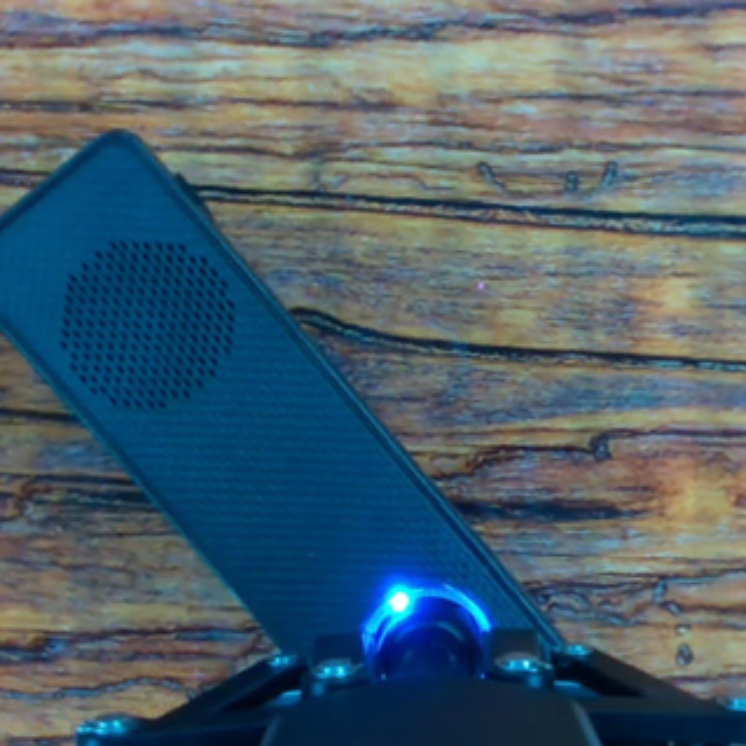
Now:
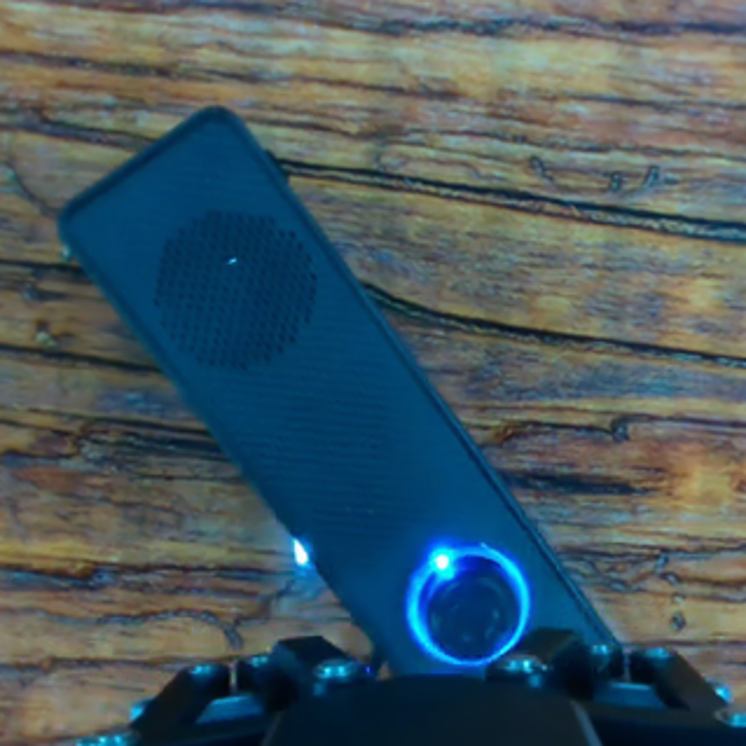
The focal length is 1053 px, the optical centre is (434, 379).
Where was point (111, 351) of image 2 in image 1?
[47, 404]
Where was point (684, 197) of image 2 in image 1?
[646, 193]
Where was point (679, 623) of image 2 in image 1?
[686, 656]
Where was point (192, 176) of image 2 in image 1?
[99, 202]
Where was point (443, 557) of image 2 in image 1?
[396, 600]
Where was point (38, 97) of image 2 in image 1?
out of view
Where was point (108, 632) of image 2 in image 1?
[65, 707]
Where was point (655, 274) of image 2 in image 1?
[623, 278]
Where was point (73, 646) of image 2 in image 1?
[29, 724]
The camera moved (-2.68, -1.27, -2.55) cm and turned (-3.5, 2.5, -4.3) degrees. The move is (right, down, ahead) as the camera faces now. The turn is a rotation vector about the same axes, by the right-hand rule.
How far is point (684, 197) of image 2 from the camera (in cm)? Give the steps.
Match in image 1: (646, 193)
Lens distortion: small
Without the rotation = (646, 193) rotated by (3.5, -2.5, 4.3) degrees = (617, 143)
Parallax in x = 617 − 684 = -67 px
Pixels from centre = 617 − 434 = 183 px
Depth = (focal length × move right − pixels from centre × move ahead) ÷ parallax = (1053 × (-2.68) − 183 × (-2.55)) ÷ (-67) = (-2822.04 − (-466.65)) ÷ (-67) = -2355.39 ÷ (-67) = 35.2 cm
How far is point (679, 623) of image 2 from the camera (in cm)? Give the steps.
Match in image 1: (686, 656)
Lens distortion: small
Without the rotation = (686, 656) rotated by (3.5, -2.5, 4.3) degrees = (616, 602)
Parallax in x = 616 − 679 = -63 px
Pixels from centre = 616 − 434 = 182 px
Depth = (focal length × move right − pixels from centre × move ahead) ÷ parallax = (1053 × (-2.68) − 182 × (-2.55)) ÷ (-63) = (-2822.04 − (-464.1)) ÷ (-63) = -2357.94 ÷ (-63) = 37.4 cm
